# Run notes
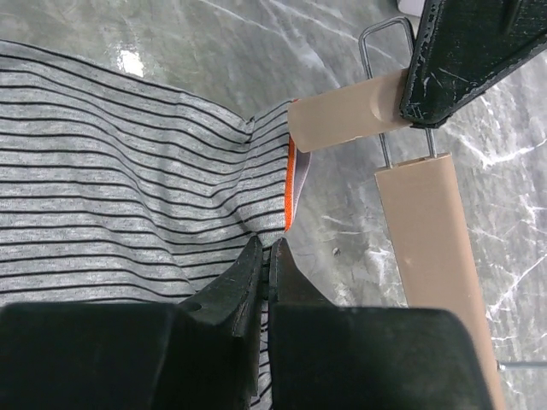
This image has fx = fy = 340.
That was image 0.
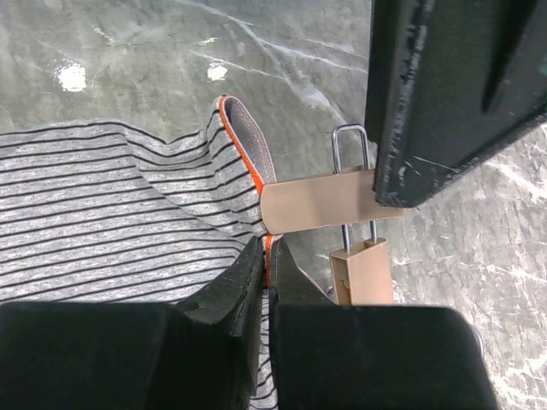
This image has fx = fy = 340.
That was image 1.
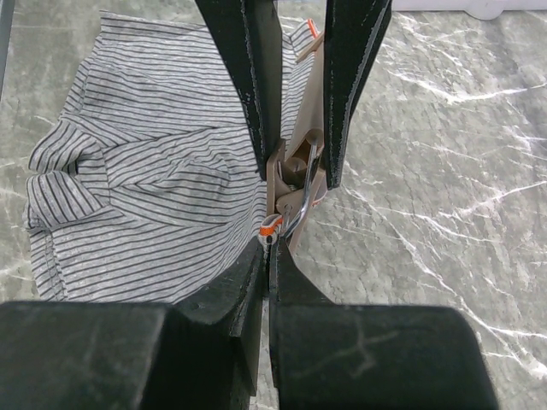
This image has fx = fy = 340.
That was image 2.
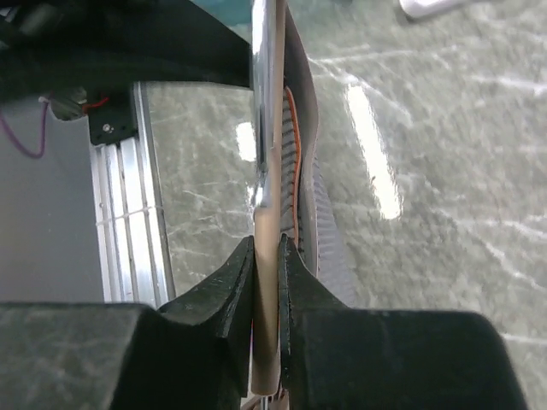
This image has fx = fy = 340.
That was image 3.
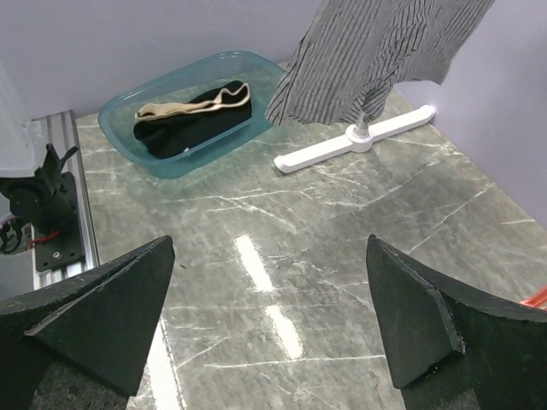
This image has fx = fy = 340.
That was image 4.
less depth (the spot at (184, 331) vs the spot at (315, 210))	The spot at (184, 331).
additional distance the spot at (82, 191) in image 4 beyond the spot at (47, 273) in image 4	94mm.
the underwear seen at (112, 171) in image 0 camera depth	144mm.
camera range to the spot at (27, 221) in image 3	469mm.
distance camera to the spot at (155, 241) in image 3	417mm.
